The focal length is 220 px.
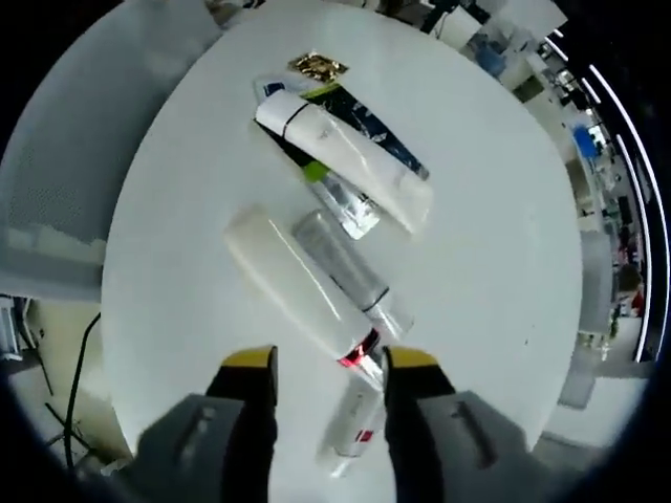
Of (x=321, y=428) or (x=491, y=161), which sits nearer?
(x=321, y=428)

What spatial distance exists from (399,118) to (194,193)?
0.789 ft

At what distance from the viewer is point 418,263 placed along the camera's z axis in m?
0.203

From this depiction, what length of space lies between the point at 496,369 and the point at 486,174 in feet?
0.939

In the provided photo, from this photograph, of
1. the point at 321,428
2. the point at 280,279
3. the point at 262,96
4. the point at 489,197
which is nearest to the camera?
the point at 280,279

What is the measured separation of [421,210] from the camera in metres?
0.204

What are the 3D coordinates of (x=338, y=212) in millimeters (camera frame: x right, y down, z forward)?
(4, -33, 190)

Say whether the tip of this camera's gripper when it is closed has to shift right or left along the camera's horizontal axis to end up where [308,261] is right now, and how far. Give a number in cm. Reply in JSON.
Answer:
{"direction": "left", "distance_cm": 2.7}

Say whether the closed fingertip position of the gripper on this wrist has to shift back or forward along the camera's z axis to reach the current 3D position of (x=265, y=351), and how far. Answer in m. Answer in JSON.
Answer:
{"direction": "back", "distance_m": 0.034}

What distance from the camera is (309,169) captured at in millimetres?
187

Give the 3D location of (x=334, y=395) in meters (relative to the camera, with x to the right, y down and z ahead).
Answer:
(0.002, 0.131, 0.168)

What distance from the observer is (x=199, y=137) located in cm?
16.9

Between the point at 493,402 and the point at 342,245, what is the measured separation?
1.145 ft

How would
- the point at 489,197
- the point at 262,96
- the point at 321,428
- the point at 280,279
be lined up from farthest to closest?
1. the point at 489,197
2. the point at 262,96
3. the point at 321,428
4. the point at 280,279

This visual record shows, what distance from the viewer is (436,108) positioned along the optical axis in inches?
9.82

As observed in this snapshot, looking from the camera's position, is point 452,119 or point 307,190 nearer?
point 307,190

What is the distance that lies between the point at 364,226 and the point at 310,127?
0.323ft

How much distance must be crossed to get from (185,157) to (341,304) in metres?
0.195

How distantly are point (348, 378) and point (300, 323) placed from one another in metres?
0.083

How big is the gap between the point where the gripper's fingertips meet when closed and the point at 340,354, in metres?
0.020

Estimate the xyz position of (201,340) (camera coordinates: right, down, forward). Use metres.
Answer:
(-0.109, 0.075, 0.149)

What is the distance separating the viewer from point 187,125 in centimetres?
16.7

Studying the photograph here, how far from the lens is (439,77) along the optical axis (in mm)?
274

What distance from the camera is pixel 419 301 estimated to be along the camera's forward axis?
19.8 centimetres

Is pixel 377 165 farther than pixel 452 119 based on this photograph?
No

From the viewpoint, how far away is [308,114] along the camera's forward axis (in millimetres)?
162

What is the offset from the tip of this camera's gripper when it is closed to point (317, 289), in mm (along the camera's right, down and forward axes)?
(-21, -30, 12)
